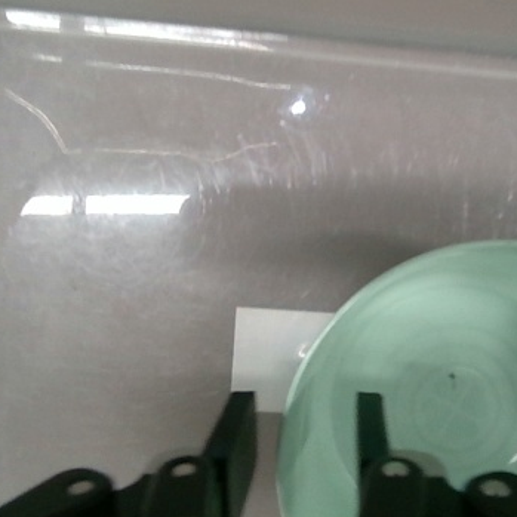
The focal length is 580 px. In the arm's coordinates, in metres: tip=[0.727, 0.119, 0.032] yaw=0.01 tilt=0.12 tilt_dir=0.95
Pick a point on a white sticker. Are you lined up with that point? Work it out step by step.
White sticker: pixel (268, 345)
Where the gripper would land: (303, 433)
Gap right in the picture: about -0.011 m
Gap up in the picture: about 0.023 m
Picture right, in the arm's axes = (cos(yaw), sin(yaw)) = (cos(0.01), sin(0.01)) = (1.000, 0.010)
Picture up, in the arm's axes = (-sin(yaw), cos(yaw)) = (-0.010, 1.000)
Move = gap right * picture right + gap up * picture up = -0.011 * (1.000, 0.010) + 0.023 * (-0.010, 1.000) = (-0.011, 0.023) m
Target = tip + move = (0.727, 0.119) + (-0.011, 0.023) = (0.716, 0.142) m
Distance to move = sqrt((-0.011)^2 + 0.023^2) = 0.025 m
Lined up (within 0.02 m)? 0.025 >= 0.02, so no
